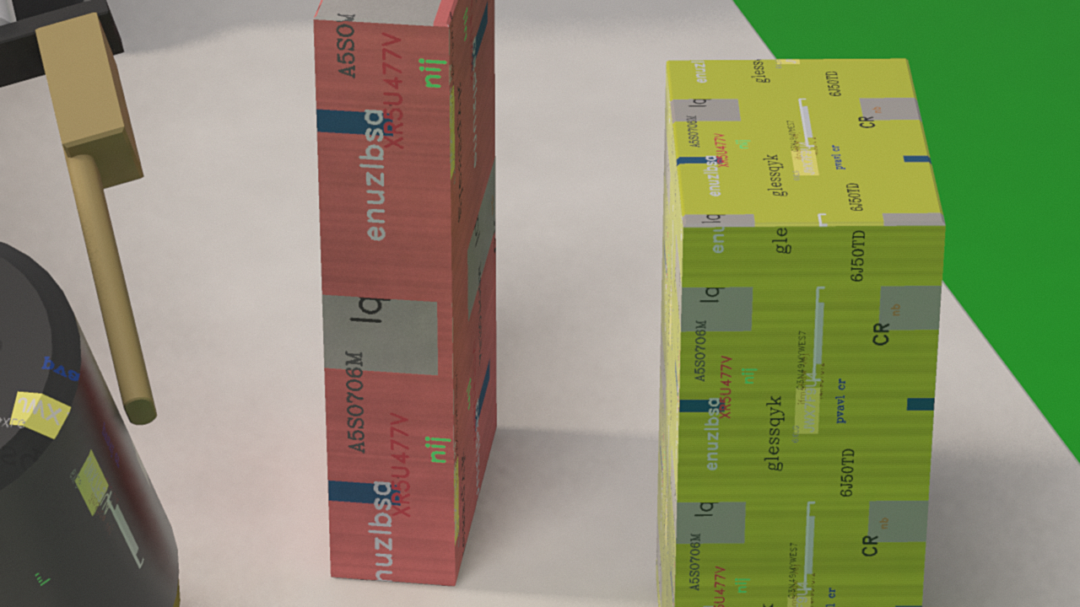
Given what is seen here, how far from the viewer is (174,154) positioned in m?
1.367

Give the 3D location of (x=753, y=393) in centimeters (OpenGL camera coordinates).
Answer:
(5.5, -2.3, -98.9)

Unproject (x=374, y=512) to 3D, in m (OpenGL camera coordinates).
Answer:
(-0.048, -0.061, -1.117)

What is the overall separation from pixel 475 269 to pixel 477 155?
0.115ft

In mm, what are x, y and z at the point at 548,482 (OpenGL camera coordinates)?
(2, -55, -1177)

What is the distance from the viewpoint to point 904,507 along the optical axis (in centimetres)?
100.7

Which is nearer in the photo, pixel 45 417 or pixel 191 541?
pixel 45 417

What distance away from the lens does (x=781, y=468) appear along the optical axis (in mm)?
1001

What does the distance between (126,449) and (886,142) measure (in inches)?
8.44

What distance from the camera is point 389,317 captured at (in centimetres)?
108.4

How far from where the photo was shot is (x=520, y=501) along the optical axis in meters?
1.168

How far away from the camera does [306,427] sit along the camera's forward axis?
1.206 meters

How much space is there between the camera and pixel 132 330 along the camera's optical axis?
1.023 meters

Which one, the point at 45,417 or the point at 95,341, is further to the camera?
the point at 95,341

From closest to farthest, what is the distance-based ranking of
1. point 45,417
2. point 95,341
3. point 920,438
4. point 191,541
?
point 45,417
point 920,438
point 191,541
point 95,341

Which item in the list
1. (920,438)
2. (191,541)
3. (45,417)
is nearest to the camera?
(45,417)

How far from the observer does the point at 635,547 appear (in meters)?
1.146

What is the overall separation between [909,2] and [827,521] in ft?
6.672

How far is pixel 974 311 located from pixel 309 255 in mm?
1336

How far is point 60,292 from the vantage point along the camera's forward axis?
0.956 m

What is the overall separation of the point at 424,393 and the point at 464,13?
0.364 feet

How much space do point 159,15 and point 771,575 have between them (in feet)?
1.734
